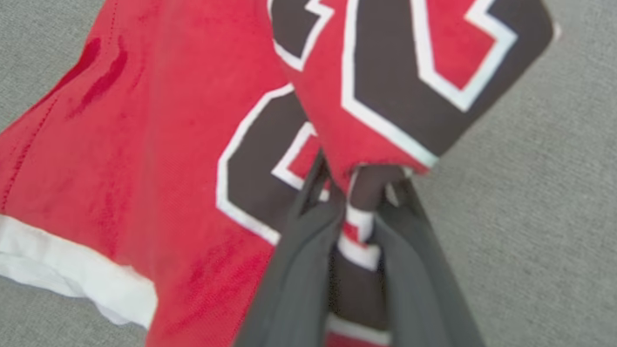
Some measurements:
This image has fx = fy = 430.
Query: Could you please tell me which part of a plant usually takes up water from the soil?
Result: The roots
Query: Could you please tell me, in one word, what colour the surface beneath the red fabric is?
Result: Grey
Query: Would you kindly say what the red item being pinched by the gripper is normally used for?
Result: It looks like a sports jersey, which is normally worn as clothing.
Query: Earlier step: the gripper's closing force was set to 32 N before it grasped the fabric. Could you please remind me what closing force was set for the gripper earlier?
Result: The gripper's closing force was set to 32 N.
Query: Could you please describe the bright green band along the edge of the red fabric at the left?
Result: The band along that edge is actually white, not green.
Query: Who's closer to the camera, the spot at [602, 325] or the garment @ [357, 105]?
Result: The garment @ [357, 105].
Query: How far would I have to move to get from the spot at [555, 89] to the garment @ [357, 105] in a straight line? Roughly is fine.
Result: 20 cm.
